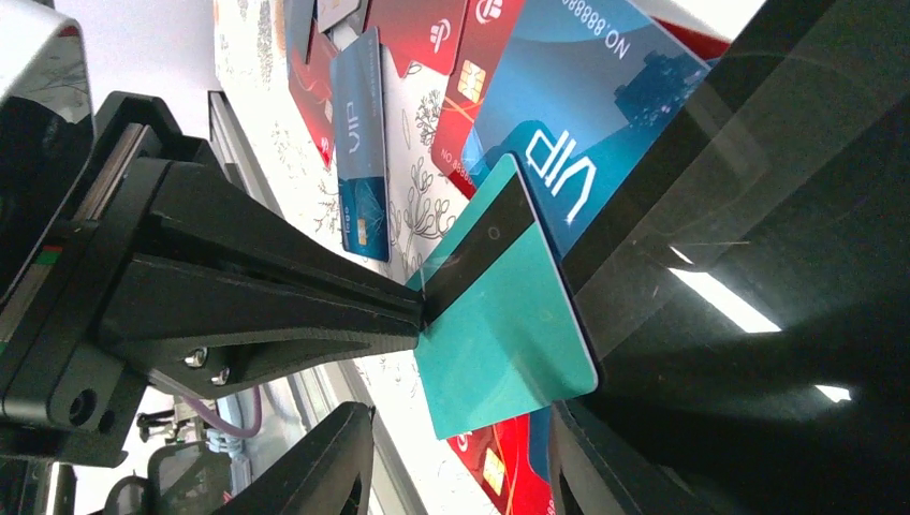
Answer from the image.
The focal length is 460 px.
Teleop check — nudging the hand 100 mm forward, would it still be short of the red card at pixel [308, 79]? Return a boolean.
true
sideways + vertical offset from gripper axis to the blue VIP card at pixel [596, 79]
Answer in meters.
Move 0.022 m right and 0.066 m up.
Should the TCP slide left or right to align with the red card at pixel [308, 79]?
I'd say left.
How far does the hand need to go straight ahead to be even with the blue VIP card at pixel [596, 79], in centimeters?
Around 1.7 cm to go.
